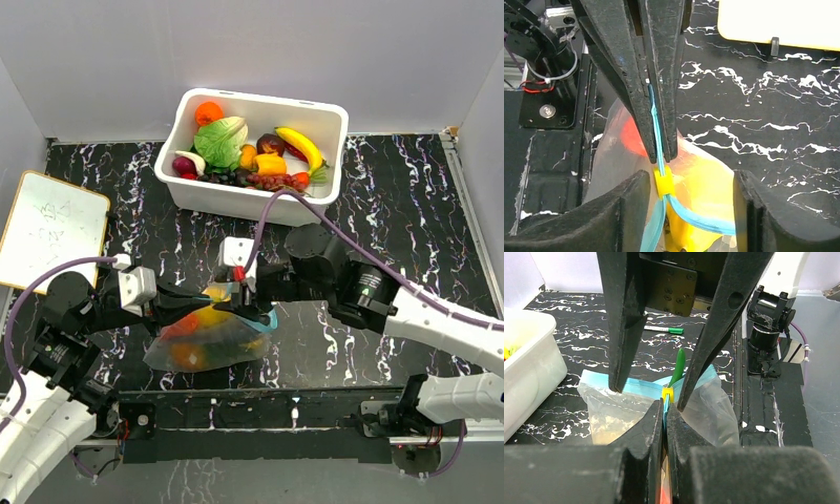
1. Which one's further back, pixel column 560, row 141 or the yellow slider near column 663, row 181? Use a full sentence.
In this photo, of pixel column 560, row 141 and the yellow slider near column 663, row 181, the more distant one is pixel column 560, row 141.
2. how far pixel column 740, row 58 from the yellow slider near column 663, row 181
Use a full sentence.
The 3D distance between pixel column 740, row 58 and the yellow slider near column 663, row 181 comes to 16.1 inches.
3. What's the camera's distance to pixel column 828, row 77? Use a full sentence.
In camera coordinates, pixel column 828, row 77 has a depth of 20.1 inches.
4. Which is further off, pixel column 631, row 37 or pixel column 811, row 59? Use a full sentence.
Between pixel column 631, row 37 and pixel column 811, row 59, the one lying at greater depth is pixel column 811, row 59.
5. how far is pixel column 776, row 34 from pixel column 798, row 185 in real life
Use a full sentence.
The real-world distance between pixel column 798, row 185 and pixel column 776, row 34 is approximately 9.9 inches.
